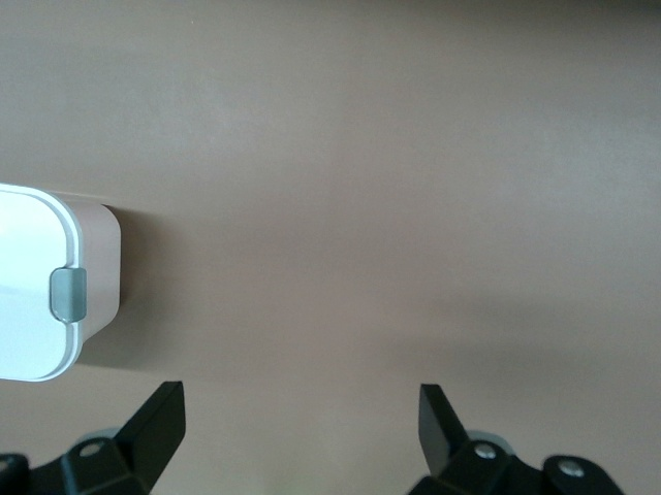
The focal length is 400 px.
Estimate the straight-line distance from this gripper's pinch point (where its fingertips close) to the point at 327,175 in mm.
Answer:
449

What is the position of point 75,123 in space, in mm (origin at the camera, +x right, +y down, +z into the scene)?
(-379, -186, 582)

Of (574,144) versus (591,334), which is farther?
(591,334)

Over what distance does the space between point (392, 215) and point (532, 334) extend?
0.282m

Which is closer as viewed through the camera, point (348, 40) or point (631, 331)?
point (348, 40)

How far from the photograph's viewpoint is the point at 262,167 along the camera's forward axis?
1.912 feet

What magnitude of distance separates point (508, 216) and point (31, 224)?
24.13 inches

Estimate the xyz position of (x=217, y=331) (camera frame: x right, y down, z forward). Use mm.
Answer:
(-181, 129, 623)

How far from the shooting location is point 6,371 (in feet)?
1.568

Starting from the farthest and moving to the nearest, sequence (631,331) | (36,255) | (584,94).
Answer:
(631,331), (584,94), (36,255)

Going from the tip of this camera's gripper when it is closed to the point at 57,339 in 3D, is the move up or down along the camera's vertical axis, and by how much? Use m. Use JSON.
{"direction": "down", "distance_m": 0.048}

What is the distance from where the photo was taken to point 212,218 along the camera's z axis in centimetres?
59.7

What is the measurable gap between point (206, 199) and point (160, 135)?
0.370 feet

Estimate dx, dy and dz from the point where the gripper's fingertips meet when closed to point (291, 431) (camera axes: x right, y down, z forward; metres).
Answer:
(-0.056, 0.236, 0.480)

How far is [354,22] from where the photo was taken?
0.548 meters

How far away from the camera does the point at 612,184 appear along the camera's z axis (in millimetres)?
568

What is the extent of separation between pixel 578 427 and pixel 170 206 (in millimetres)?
718

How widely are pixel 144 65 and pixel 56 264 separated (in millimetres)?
307

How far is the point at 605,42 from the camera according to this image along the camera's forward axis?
0.540 metres

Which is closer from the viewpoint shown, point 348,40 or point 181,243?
point 348,40

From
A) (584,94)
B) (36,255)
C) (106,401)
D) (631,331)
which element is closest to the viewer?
(36,255)

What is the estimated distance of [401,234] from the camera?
589 mm

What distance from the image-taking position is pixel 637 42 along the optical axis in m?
0.539

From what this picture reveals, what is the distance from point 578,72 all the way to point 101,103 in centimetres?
67.9

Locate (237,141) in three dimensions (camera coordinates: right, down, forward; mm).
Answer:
(-139, -156, 579)

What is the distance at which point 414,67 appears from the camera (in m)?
0.554

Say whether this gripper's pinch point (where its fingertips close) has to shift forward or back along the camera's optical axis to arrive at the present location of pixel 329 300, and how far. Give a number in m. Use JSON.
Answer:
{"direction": "forward", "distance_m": 0.445}
